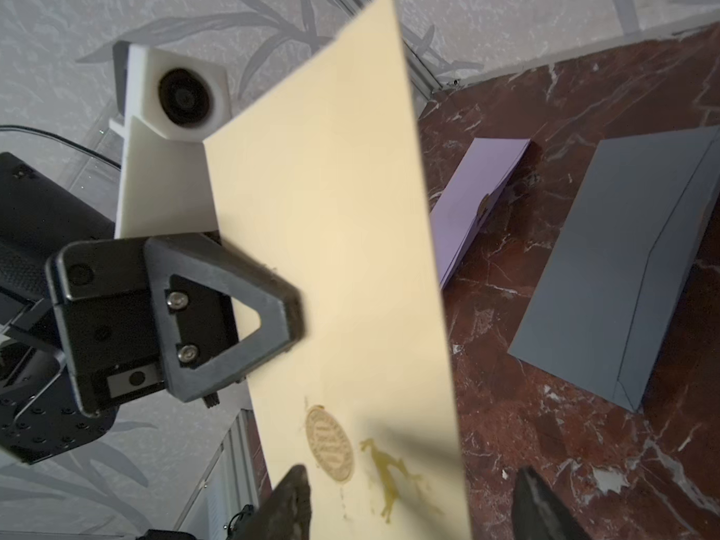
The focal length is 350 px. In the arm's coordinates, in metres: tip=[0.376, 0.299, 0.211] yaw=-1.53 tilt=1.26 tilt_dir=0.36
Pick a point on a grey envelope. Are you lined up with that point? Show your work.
Grey envelope: pixel (622, 268)
Going straight down, the gripper lands at: (410, 479)
Offset right in the picture ~ 0.046 m
Offset up in the picture ~ 0.165 m
Picture right, in the arm's axes = (cos(yaw), sin(yaw)) = (cos(-1.53), sin(-1.53)) = (0.041, -0.999)
Picture up, in the arm's axes = (-sin(yaw), cos(yaw)) = (0.999, 0.041)
Move = offset right * picture right + offset up * picture up = 0.046 * (0.041, -0.999) + 0.165 * (0.999, 0.041) = (0.167, -0.039) m
Goal = tip + move = (0.376, 0.299) + (0.167, -0.039) = (0.543, 0.260) m
Length of the move = sqrt(0.167**2 + (-0.039)**2) = 0.171 m
Lined up (within 0.02 m)? 0.171 >= 0.02, so no
